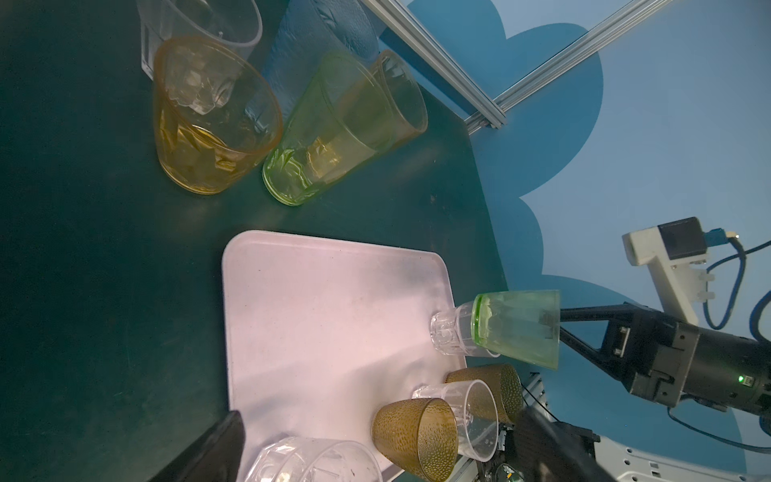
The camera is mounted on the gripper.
In the direction the gripper is pointing, how far off is the tray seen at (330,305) (meters)? Just the number. -> 0.202
How far left or right should I steer the arm to line up with the tray (meters)? Just the number. Positive means left. -> 0.054
